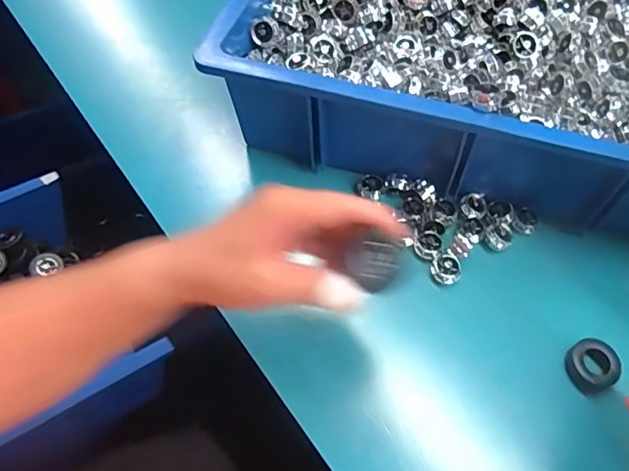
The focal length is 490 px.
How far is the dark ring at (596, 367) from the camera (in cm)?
37.0
